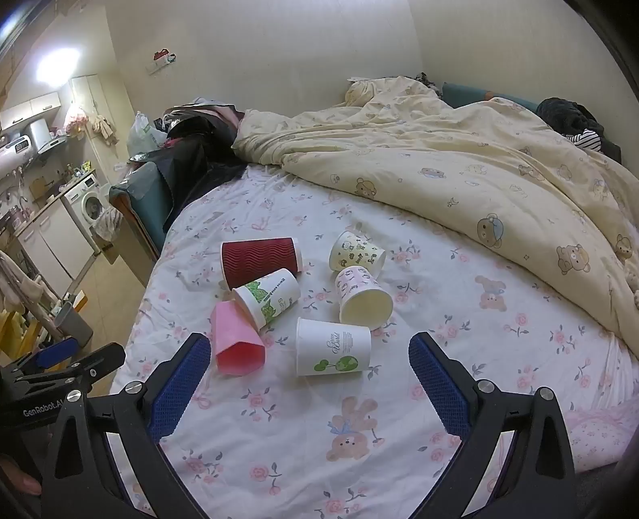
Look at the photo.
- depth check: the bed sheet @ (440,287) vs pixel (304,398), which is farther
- The bed sheet @ (440,287).
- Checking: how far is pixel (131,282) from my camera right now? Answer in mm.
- 1347 mm.
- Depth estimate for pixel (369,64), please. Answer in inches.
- 48.6 in.
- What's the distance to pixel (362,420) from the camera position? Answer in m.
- 0.224 m.
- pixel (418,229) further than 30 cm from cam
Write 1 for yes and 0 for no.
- 1
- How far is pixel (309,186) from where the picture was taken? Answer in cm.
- 67.3 cm.
